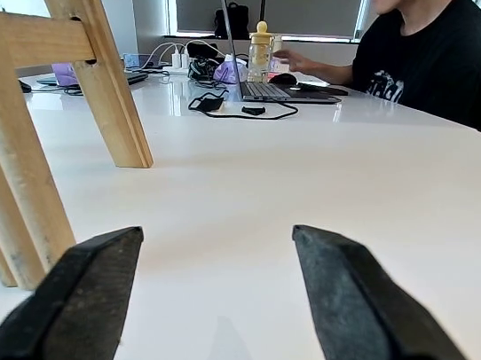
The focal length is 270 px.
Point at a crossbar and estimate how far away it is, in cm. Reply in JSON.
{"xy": [37, 38], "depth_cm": 15.2}
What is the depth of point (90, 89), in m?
0.234
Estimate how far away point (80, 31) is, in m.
0.196
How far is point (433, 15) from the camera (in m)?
0.655
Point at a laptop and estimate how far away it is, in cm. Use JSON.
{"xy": [280, 92], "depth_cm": 76.8}
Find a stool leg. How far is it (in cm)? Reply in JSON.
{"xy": [11, 158], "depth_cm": 11.5}
